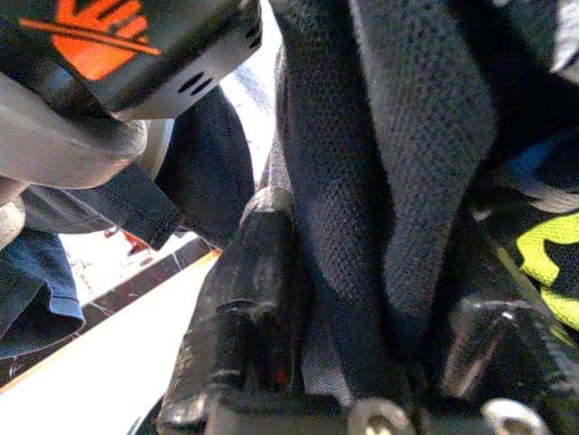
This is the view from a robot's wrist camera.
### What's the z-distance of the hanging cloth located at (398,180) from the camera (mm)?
53 mm.

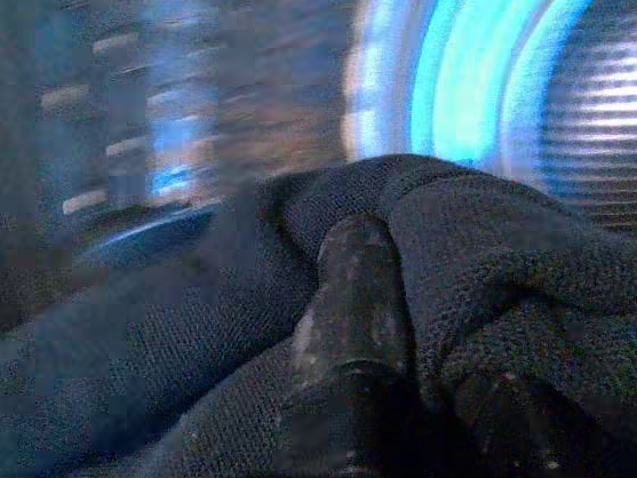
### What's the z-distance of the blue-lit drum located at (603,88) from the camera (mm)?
373 mm.

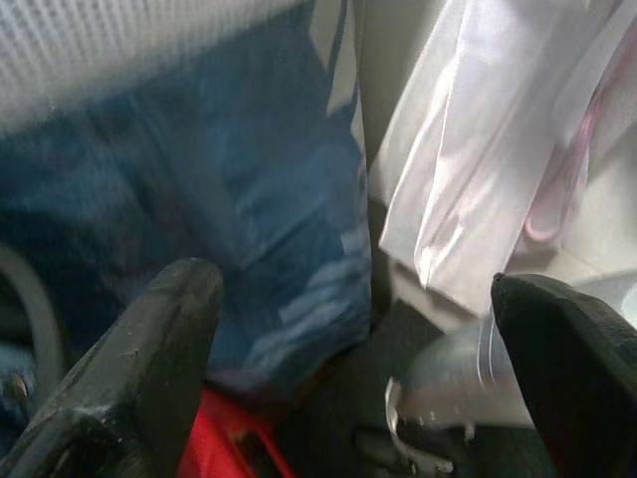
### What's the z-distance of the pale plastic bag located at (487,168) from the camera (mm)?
456 mm.

